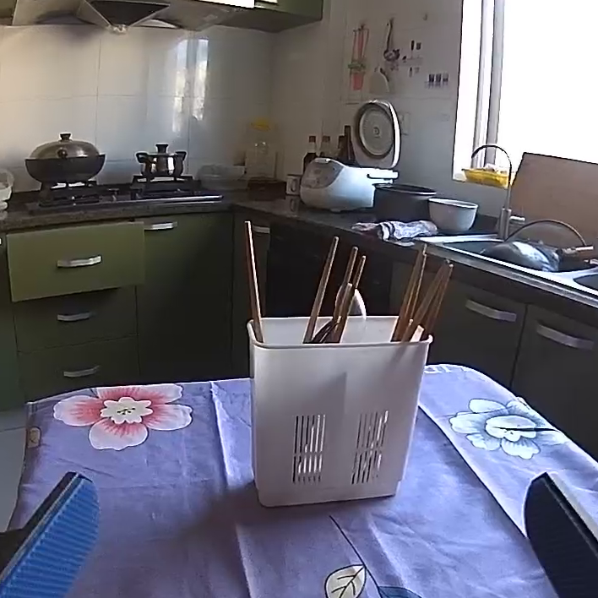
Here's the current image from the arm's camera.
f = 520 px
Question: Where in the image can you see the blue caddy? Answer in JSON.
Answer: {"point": null}

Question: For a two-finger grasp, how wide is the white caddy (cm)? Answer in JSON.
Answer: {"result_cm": 13.8}

